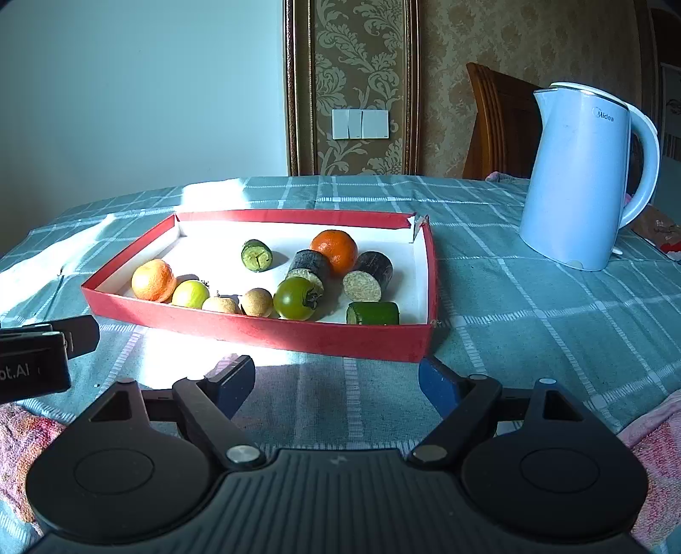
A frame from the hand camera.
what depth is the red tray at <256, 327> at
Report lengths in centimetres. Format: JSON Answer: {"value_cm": 20.6}
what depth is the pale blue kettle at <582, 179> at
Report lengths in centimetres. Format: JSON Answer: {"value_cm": 28.1}
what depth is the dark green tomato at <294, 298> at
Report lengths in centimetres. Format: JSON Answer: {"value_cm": 23.0}
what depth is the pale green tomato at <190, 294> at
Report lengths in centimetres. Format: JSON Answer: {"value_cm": 23.0}
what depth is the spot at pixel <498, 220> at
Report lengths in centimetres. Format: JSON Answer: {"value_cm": 44.5}
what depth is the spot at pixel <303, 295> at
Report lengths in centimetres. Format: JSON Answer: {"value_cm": 23.1}
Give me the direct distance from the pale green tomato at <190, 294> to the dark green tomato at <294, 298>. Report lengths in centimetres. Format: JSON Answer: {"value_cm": 8.3}
